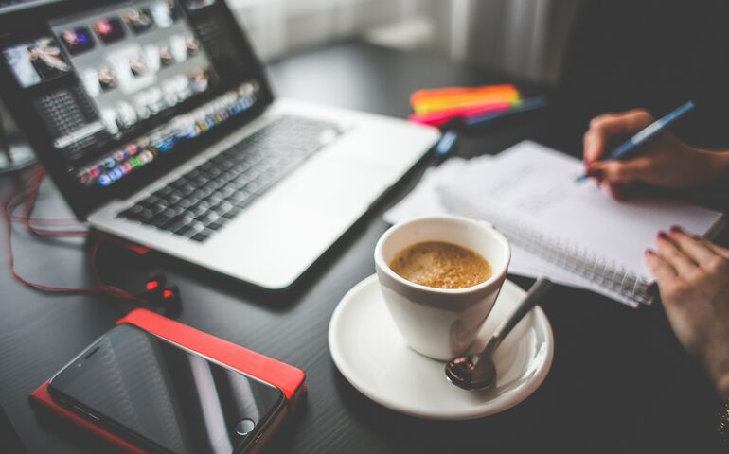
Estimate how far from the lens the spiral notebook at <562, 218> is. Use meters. 0.505
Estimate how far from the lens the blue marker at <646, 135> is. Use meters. 0.527
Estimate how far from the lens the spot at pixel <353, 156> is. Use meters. 0.596
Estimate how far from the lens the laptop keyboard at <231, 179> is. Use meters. 0.551
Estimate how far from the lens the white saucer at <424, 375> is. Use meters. 0.382
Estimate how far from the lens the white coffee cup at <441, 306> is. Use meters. 0.359
